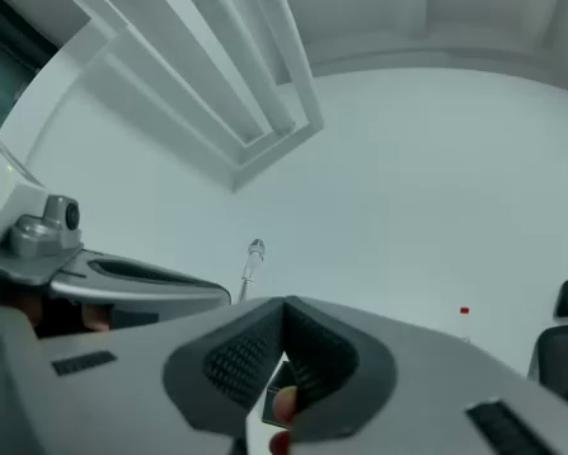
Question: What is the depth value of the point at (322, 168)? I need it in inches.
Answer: roughly 37.1 inches

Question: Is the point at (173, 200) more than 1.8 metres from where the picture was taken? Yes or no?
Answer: no

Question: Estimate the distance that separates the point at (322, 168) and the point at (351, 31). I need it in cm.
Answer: roughly 161.5 centimetres

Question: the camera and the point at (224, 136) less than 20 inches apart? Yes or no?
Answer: no

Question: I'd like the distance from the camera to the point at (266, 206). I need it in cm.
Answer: roughly 100.9 centimetres

